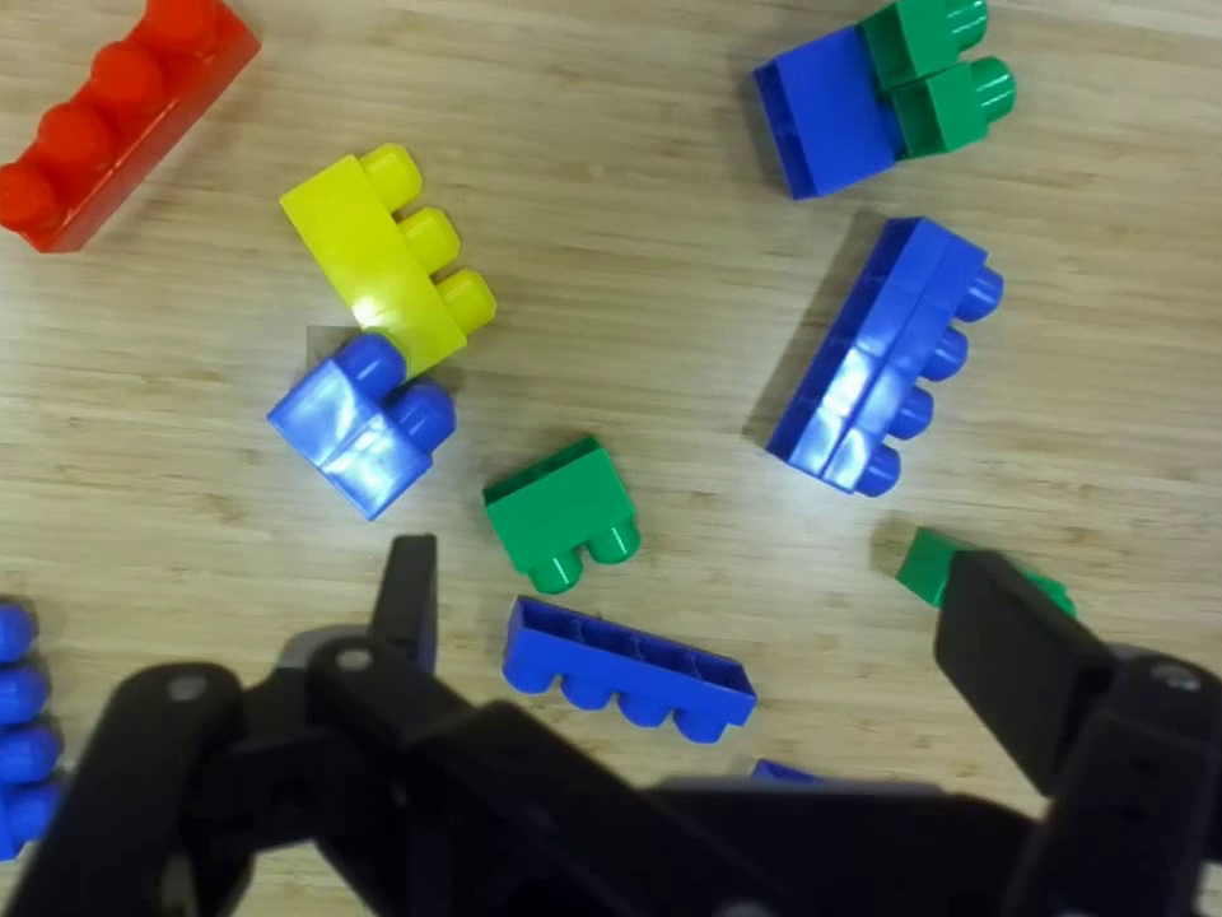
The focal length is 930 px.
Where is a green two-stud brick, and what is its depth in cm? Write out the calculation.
Location: (564, 510)
Endpoints: (506, 549), (625, 488)
Apparent size = sqrt((625 - 506)**2 + (549 - 488)**2) = 134 px
Real size ~ 6.3 cm
Distance = focal length * real size / apparent size = 930 * 6.3 / 134 = 43.7 cm
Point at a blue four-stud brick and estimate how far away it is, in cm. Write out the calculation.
Location: (629, 664)
Endpoints: (509, 639), (751, 713)
Apparent size = sqrt((751 - 509)**2 + (713 - 639)**2) = 253 px
Real size ~ 12.9 cm
Distance = focal length * real size / apparent size = 930 * 12.9 / 253 = 47.4 cm
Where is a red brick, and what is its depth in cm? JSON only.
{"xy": [110, 126], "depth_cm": 35.9}
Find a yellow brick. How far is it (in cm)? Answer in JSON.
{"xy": [381, 261], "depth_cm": 39.8}
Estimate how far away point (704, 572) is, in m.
0.485
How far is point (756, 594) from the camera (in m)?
0.491
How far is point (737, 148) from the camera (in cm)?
43.9
